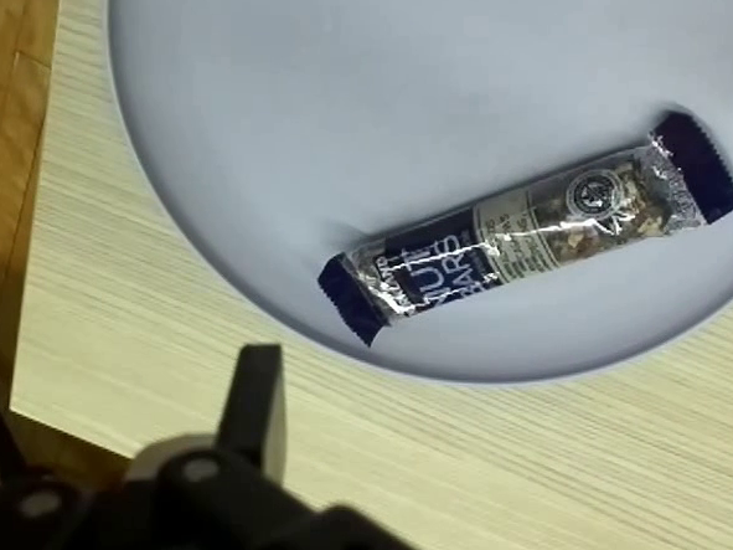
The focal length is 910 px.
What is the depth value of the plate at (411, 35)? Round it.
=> 33 cm from the camera.
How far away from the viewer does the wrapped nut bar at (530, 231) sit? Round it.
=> Its depth is about 34 cm.
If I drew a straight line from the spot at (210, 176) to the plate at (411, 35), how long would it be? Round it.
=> Around 11 cm.
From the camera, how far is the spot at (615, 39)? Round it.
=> The depth is 31 cm.
